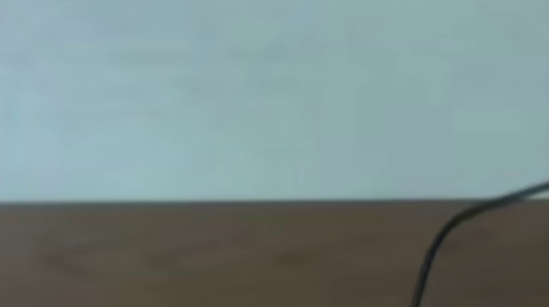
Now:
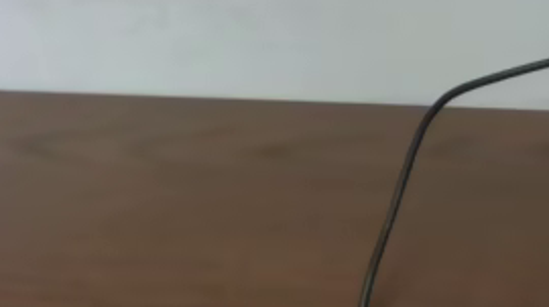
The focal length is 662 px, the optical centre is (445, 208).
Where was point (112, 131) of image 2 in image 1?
[136, 241]
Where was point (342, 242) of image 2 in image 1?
out of view
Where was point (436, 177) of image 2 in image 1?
[450, 279]
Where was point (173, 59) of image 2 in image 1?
[193, 167]
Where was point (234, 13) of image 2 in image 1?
[251, 121]
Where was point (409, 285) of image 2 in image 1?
out of view
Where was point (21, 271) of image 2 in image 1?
out of view
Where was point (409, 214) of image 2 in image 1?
out of view
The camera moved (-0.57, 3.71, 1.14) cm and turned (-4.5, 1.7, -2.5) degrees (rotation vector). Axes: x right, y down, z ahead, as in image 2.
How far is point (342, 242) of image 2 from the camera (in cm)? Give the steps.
Match in image 1: out of view, so can't triangulate
Depth by eye ≈ 42.1 cm
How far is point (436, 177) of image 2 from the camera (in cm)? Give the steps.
Match in image 1: (450, 279)
Lens distortion: small
With the camera's turn undone = (450, 279) rotated by (4.5, -1.7, 2.5) degrees = (428, 226)
Shift in y = 226 − 177 = 49 px
Pixels from centre = 226 − 208 = 18 px
Depth = (focal length × move down − pixels from centre × move ahead) ÷ shift = (662 × 3.71 − 18 × 1.14) ÷ 49 = (2456.02 − 20.52) ÷ 49 = 2435.5 ÷ 49 = 49.7 cm
